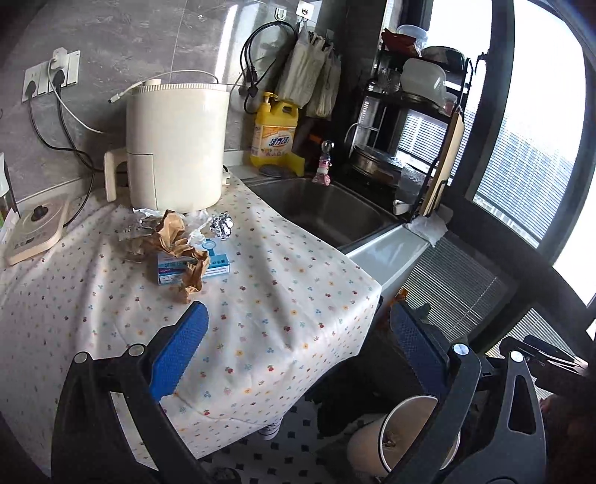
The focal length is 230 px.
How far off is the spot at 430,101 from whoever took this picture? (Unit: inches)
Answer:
Around 19.0 in.
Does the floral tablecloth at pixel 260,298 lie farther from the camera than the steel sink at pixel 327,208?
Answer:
Nope
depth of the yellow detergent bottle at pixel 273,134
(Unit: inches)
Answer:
Around 25.7 in.
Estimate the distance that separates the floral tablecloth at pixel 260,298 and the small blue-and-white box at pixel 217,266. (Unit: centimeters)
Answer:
roughly 7.5 cm
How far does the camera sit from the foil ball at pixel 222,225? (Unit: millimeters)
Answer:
The depth is 373 mm.
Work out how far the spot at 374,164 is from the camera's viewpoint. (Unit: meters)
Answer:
0.633 m.
